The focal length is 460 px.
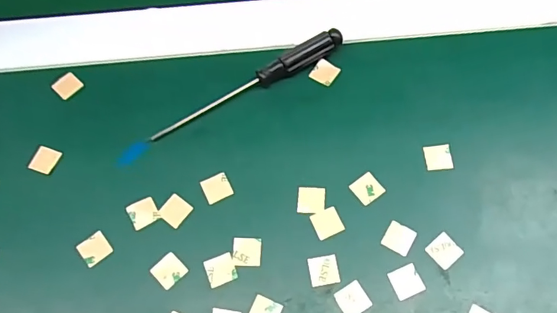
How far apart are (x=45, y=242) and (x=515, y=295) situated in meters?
0.26

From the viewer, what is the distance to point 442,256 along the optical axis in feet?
0.80

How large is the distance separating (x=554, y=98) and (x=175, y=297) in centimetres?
25.5

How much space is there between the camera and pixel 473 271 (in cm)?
24.0

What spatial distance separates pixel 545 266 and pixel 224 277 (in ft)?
0.57

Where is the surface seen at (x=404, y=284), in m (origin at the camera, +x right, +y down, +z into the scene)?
(0.068, 0.069, 0.240)

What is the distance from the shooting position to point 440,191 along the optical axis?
0.850 ft

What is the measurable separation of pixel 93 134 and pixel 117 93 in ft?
0.10

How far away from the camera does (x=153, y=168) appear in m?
0.28

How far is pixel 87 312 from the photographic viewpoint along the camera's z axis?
0.25m

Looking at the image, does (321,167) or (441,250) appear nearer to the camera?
(441,250)

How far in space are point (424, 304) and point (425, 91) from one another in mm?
128

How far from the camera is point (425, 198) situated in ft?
0.85

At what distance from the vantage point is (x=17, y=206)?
0.28 metres

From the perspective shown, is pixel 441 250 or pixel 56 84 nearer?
pixel 441 250

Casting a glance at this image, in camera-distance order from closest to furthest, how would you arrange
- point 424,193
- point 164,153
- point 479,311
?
point 479,311 < point 424,193 < point 164,153

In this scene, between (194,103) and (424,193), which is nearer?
(424,193)

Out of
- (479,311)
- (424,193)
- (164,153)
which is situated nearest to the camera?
(479,311)

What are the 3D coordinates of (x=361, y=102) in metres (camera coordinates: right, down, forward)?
(0.052, -0.034, 0.286)

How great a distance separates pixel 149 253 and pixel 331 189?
4.27 inches

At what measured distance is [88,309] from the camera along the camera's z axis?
0.25m

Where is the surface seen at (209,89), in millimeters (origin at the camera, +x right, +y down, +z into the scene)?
(-44, -43, 299)

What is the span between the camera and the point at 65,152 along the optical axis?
289mm
